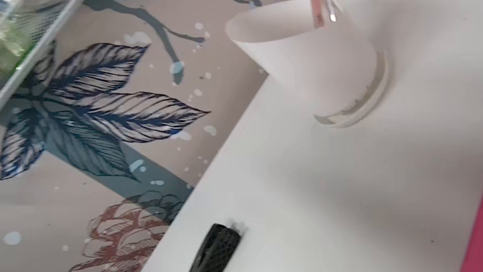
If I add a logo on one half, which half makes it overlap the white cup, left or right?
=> right
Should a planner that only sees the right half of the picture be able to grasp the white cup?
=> yes
